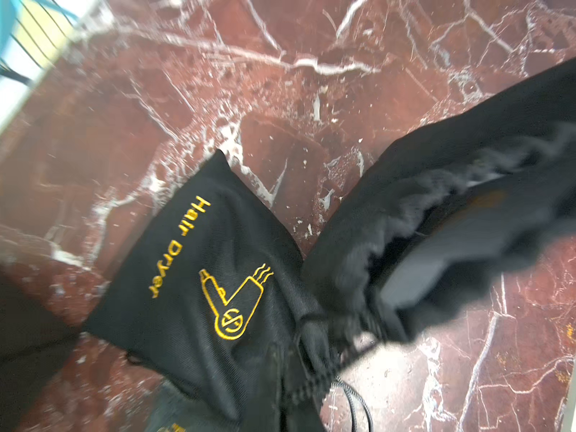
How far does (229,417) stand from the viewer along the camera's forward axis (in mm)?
181

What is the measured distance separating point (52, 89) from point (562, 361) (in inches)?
26.34

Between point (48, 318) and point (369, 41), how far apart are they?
0.485m

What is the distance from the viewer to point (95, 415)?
0.237 meters

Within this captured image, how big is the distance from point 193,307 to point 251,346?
55 millimetres

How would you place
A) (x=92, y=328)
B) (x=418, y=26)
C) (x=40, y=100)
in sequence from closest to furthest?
(x=92, y=328), (x=40, y=100), (x=418, y=26)

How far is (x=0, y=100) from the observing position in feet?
0.996

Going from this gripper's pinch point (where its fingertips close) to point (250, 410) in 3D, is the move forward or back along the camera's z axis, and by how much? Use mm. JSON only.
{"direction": "back", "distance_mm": 31}

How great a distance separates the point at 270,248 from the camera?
0.664ft

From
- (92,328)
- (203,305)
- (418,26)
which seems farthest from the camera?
(418,26)

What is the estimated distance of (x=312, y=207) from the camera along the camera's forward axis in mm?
287

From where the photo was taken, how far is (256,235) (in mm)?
207

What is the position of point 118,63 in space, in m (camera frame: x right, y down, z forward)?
(-0.225, -0.189, 0.313)

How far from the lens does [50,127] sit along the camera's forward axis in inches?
11.53

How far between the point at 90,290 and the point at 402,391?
1.139ft

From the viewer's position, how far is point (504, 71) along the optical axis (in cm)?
33.4

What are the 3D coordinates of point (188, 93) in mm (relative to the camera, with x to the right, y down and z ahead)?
(-129, -149, 309)

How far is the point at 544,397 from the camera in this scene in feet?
0.848

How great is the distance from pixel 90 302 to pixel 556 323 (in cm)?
50.9

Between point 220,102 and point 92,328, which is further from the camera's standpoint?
point 220,102

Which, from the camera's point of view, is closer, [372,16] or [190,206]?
[190,206]

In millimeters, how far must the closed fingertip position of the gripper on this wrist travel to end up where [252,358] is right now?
116

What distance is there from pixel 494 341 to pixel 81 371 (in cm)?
43.7

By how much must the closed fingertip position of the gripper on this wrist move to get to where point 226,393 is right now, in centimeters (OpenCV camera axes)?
(-4.5, 7.9, 9.2)

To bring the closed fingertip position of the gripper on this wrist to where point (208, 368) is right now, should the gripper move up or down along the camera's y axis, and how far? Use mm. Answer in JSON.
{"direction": "down", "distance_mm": 64}

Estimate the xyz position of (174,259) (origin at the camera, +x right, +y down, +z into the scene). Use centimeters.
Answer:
(-9.7, 3.5, 20.3)

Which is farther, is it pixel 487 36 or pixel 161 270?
pixel 487 36
